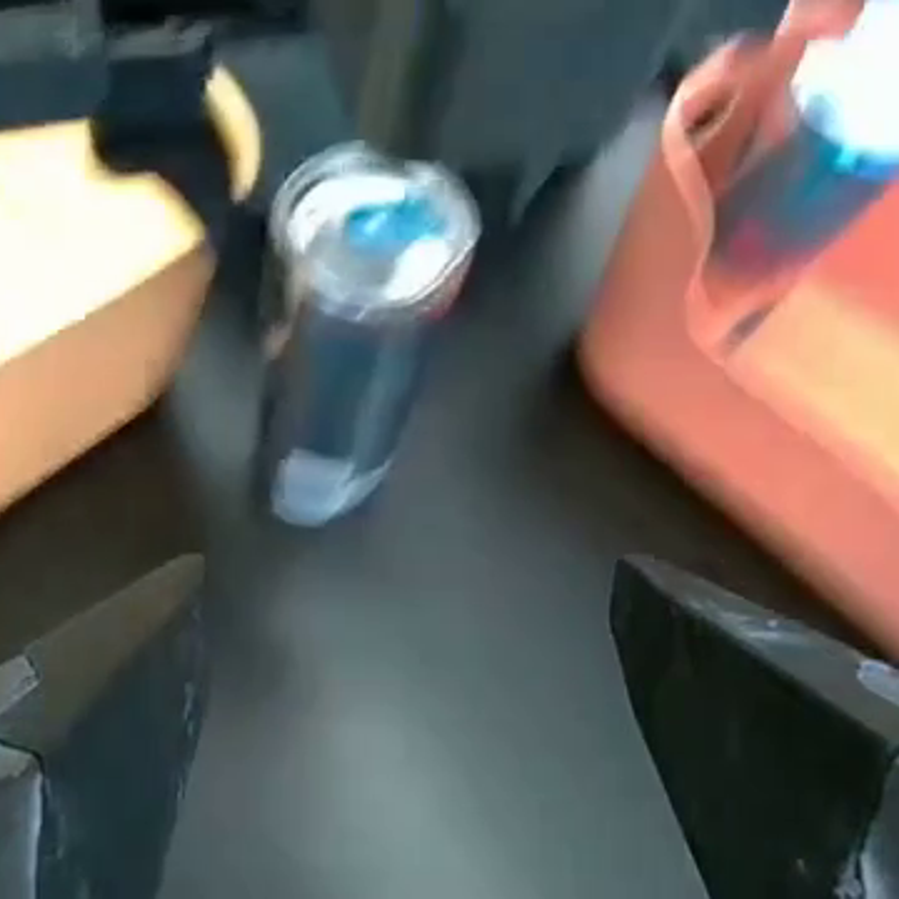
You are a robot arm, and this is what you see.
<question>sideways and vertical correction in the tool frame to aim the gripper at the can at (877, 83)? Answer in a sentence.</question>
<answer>The sideways and vertical offset from the gripper's axis to the can at (877, 83) is 18.4 centimeters to the right and 7.8 centimeters up.</answer>
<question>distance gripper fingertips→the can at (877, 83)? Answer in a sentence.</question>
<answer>Right now, the can at (877, 83) is 30.1 centimeters from the gripper tips.</answer>
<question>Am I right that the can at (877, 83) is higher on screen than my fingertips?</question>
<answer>Yes.</answer>
